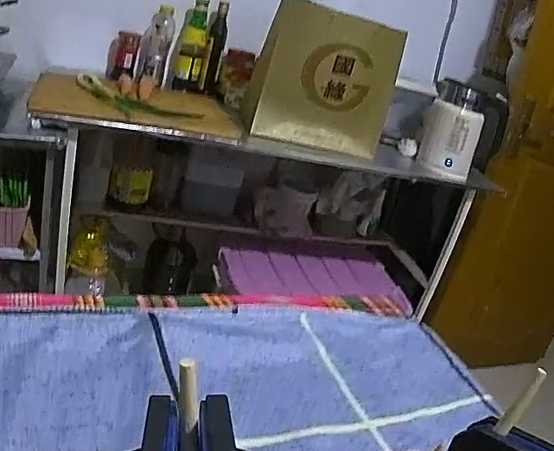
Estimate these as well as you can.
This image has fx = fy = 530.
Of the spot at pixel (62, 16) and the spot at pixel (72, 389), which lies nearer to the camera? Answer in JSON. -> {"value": "spot at pixel (72, 389)"}
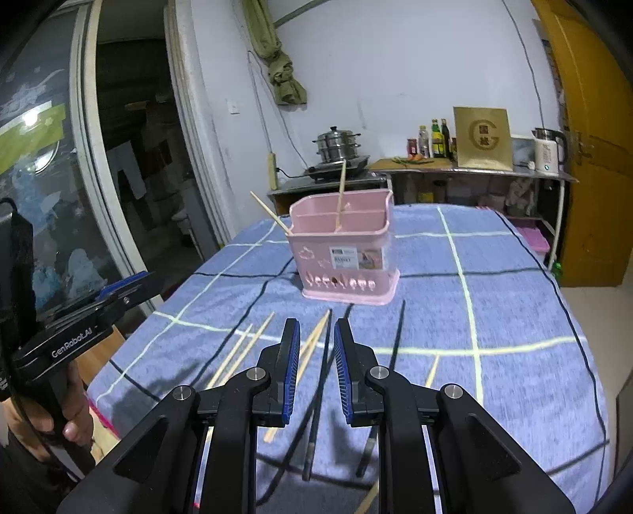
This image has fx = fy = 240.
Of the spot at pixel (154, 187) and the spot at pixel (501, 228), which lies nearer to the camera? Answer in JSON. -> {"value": "spot at pixel (501, 228)"}
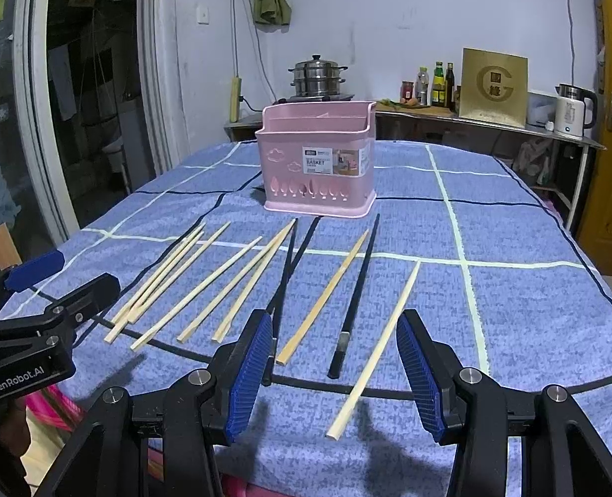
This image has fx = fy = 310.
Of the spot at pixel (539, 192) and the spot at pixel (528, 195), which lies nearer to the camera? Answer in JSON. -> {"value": "spot at pixel (528, 195)"}
